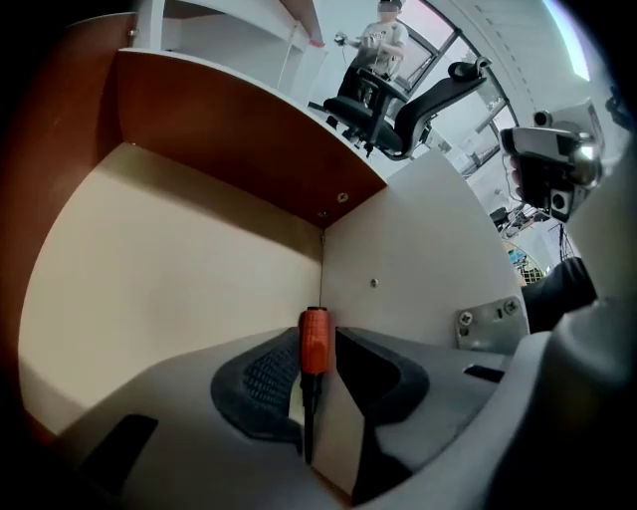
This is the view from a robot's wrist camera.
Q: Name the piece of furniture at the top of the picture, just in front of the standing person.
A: An office chair
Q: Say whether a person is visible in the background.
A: Yes, a person is standing in the background.
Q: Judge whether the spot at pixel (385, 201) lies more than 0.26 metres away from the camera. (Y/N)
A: N
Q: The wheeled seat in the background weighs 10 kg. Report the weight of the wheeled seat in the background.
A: The wheeled seat weighs 10 kg.
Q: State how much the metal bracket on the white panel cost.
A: Can't tell from the photo
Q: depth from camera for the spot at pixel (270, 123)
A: around 0.089 metres
